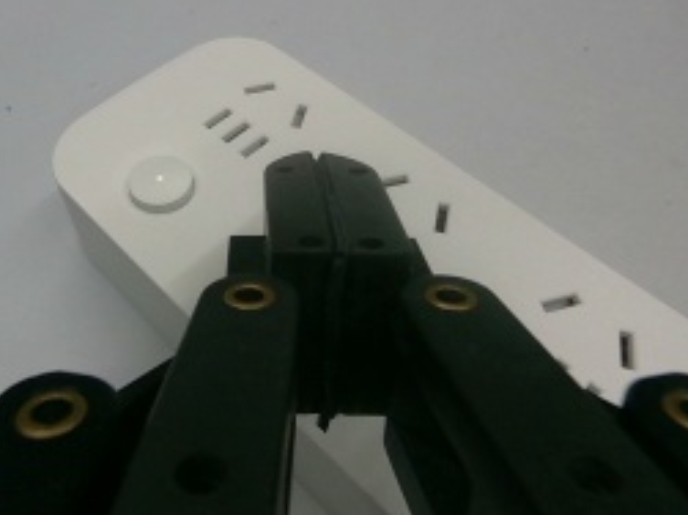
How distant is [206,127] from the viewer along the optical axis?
140 millimetres

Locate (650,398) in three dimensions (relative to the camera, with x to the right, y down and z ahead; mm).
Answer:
(32, 15, 67)

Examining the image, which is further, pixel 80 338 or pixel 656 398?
pixel 80 338

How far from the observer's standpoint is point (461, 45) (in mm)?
210

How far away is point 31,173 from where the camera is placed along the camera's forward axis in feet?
0.55

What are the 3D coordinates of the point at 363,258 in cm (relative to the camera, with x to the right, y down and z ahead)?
(0.2, 0.0, 8.2)

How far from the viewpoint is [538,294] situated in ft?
0.40

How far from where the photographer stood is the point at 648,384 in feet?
0.23

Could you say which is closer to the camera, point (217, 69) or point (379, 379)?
point (379, 379)

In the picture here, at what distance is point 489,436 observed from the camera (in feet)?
0.19

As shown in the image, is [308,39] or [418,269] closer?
[418,269]

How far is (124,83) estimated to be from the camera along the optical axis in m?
0.19

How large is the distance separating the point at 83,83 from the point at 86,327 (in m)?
0.09

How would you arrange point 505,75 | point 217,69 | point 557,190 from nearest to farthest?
point 217,69 → point 557,190 → point 505,75

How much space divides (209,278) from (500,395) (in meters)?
0.07

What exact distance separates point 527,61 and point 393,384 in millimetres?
158

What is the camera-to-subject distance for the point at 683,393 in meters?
0.07

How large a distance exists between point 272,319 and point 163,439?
2.2cm

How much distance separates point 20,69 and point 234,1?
81 mm

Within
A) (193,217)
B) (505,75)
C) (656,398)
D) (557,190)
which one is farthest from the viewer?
(505,75)

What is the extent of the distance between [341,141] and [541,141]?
0.251 feet

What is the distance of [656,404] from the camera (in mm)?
67

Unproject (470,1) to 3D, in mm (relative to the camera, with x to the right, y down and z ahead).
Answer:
(46, -96, 224)
